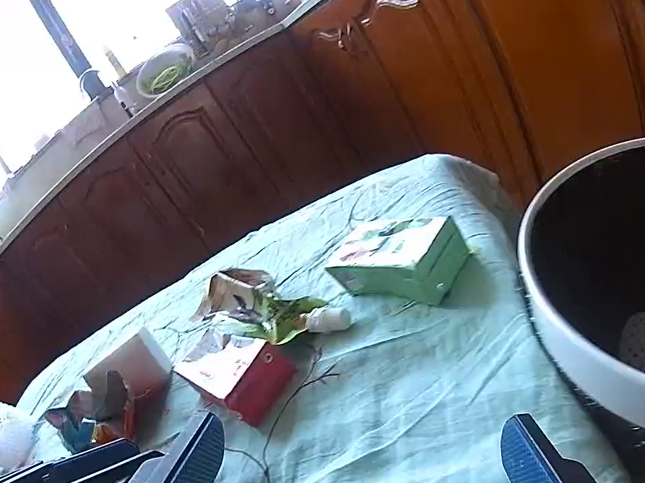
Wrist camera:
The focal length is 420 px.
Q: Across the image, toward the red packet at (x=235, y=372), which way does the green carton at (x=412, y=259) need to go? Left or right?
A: left
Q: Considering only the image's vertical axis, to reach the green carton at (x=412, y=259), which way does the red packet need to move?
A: up
